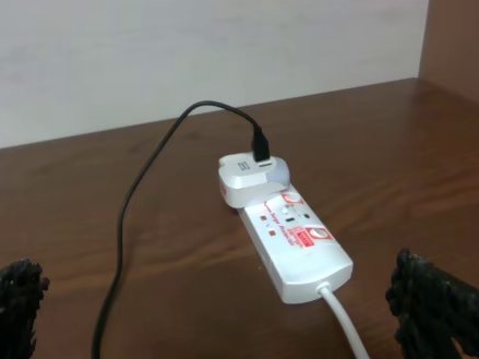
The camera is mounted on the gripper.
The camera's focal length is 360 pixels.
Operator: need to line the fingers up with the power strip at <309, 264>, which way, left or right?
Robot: right
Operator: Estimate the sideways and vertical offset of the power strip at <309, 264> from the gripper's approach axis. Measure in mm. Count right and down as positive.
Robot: 80, 120
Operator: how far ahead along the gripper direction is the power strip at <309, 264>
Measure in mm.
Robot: 150
